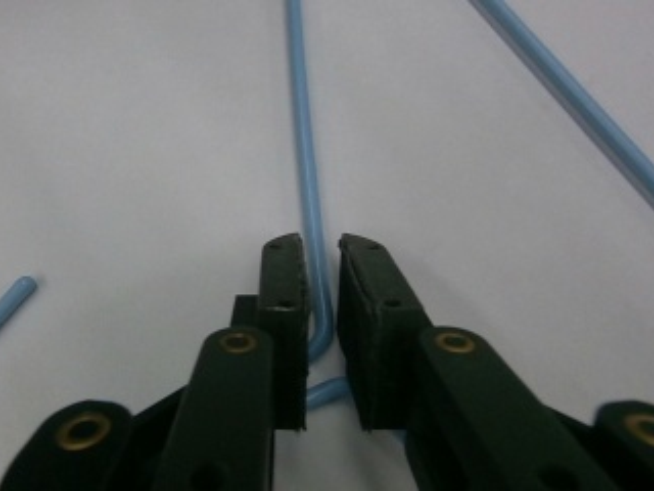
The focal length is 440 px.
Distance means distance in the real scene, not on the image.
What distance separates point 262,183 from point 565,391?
0.283ft

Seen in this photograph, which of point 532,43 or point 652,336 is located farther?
point 532,43

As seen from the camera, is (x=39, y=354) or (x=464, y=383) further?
(x=39, y=354)

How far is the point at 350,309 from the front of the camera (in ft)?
0.271

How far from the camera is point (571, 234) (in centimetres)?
11.8

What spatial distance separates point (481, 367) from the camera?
2.38 inches

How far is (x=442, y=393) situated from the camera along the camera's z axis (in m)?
0.057

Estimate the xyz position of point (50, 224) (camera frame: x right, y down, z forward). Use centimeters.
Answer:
(-7.2, -0.6, 10.8)

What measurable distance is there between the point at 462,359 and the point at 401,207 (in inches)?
2.39

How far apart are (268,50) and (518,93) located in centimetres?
7.4

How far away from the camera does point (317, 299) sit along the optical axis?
9.8 centimetres

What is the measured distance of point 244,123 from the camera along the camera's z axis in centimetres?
12.3

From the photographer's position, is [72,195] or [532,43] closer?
[72,195]

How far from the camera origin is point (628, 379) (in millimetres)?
106

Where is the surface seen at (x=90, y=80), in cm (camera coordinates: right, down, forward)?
(-7.0, -4.9, 12.4)

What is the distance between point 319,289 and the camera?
0.098m
